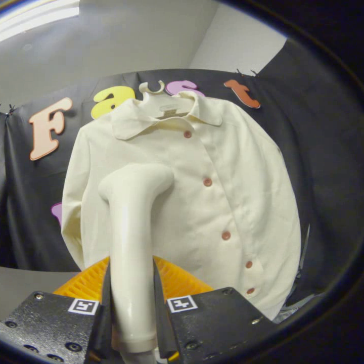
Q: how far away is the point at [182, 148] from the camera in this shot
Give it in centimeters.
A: Somewhere near 27.7 cm.
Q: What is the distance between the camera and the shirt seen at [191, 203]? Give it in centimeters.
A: About 24.8 cm from the camera.
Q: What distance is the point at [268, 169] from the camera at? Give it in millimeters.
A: 307 mm, roughly.
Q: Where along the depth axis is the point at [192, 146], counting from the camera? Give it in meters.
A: The point at [192, 146] sits about 0.282 m away.
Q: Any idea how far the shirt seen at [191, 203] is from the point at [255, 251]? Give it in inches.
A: They're about 5.9 in apart.
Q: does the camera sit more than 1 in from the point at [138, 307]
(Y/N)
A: Y
